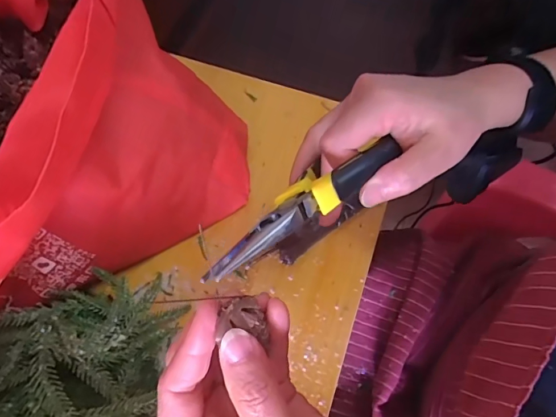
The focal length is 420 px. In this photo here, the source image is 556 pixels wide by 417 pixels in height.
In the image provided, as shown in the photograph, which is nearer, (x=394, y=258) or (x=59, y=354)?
(x=59, y=354)

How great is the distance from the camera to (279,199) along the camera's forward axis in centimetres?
22.1

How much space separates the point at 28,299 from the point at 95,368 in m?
0.092

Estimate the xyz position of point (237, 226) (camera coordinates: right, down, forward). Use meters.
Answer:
(-0.038, 0.017, 0.402)

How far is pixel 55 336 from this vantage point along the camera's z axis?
0.923ft

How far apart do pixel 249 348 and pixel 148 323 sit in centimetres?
17.3

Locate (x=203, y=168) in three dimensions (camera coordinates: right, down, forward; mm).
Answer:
(-62, -34, 360)

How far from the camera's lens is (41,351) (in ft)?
0.893

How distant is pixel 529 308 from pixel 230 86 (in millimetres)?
376

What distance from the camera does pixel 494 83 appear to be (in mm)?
253

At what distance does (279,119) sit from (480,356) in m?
0.310

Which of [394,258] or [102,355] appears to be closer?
[102,355]

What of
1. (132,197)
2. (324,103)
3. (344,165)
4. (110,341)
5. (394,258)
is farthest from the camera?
(324,103)

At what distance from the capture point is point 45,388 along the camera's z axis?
0.257 m

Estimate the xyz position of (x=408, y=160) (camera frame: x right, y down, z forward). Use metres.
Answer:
(0.071, -0.026, 0.221)

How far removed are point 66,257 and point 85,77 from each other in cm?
13.6

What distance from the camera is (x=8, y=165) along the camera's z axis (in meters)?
0.257

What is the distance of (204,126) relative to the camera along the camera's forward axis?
0.363m

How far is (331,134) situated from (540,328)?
0.151 meters

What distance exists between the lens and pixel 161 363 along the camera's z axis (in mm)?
332

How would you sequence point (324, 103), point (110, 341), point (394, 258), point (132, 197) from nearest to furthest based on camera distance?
point (110, 341) → point (132, 197) → point (394, 258) → point (324, 103)

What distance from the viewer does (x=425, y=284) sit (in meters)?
0.397

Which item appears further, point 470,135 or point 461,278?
point 461,278
